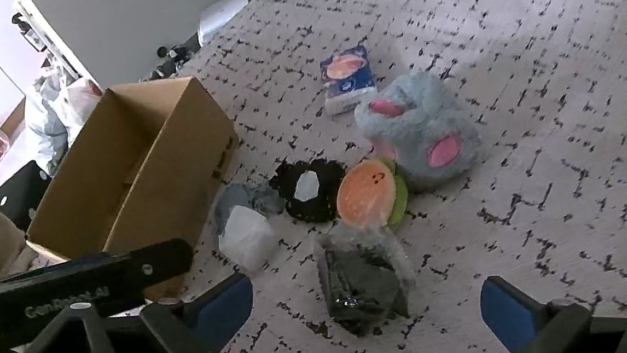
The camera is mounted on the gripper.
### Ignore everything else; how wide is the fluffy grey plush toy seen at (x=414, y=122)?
6.3 centimetres.

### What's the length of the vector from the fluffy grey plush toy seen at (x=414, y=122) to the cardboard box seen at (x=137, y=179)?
21.5 centimetres.

